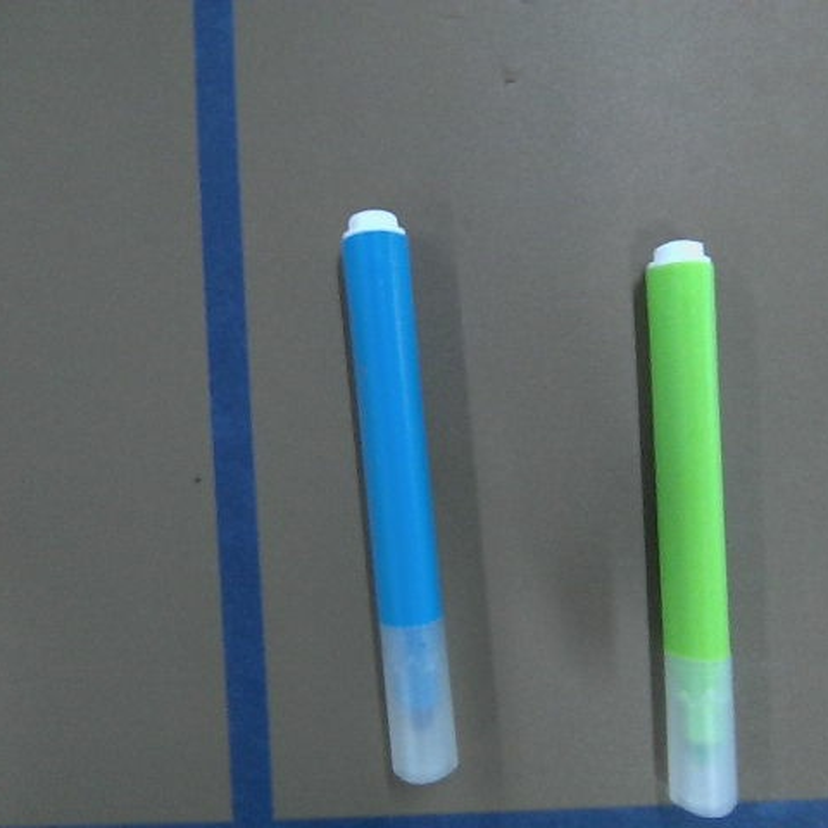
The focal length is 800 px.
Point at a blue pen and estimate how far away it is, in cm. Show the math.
Position in the image: (375, 242)
Edges: (371, 210), (426, 782)
Size in pixels = sqrt((426 - 371)^2 + (782 - 210)^2) = 575 px
Actual size ≈ 13.4 cm
Distance = focal length * actual size / size in pixels = 800 * 13.4 / 575 = 18.6 cm
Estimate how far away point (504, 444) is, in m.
0.20
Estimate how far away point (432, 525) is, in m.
0.19
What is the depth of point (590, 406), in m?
0.20
